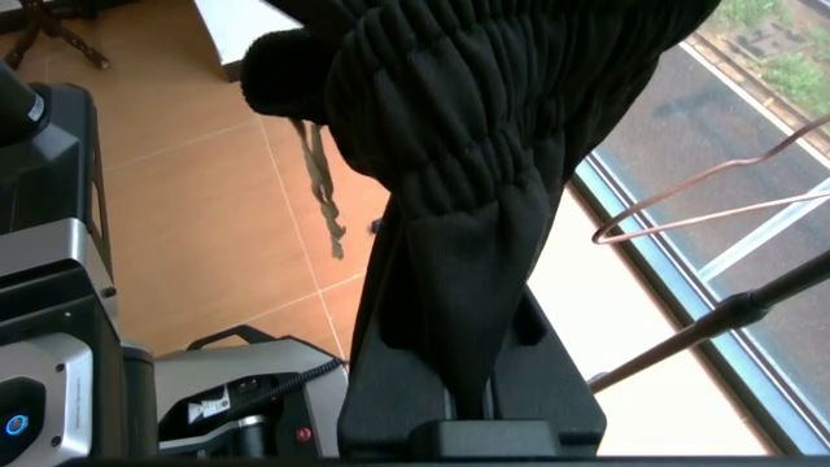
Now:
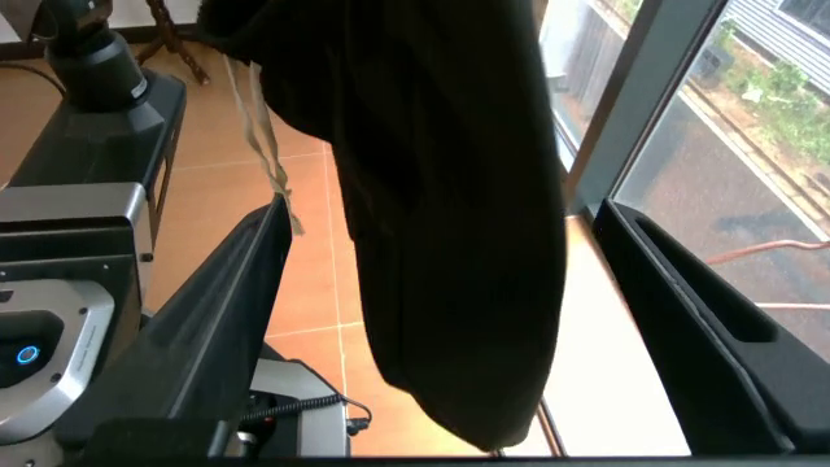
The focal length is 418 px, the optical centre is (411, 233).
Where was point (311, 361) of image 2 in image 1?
[300, 332]
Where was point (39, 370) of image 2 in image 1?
[36, 438]
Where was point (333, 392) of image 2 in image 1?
[330, 357]
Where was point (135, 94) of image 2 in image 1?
[34, 116]
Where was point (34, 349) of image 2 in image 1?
[21, 418]
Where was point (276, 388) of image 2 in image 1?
[274, 368]
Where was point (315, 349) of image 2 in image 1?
[301, 320]
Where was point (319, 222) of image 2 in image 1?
[271, 191]
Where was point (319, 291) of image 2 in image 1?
[290, 262]
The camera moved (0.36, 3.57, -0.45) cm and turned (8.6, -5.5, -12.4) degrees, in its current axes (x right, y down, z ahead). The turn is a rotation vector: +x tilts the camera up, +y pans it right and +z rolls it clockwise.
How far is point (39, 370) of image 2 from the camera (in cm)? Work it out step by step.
Same point in image 1: (36, 438)
Lens distortion: too large to triangulate
Depth by eye ≈ 36.0 cm
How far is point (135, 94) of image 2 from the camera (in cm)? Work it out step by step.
Same point in image 1: (34, 116)
Lens distortion: small
With the camera's turn undone = (34, 116) rotated by (-8.6, 5.5, 12.4) degrees = (137, 122)
Shift in y = 122 - 94 = 28 px
Pixels from centre = 122 - 233 = -111 px
Depth = (focal length * move down - pixels from centre * move ahead) / shift = (418 * 3.57 - (-111) * (-0.45)) / 28 = (1492.26 - 49.95) / 28 = 1442.31 / 28 = 51.5 cm
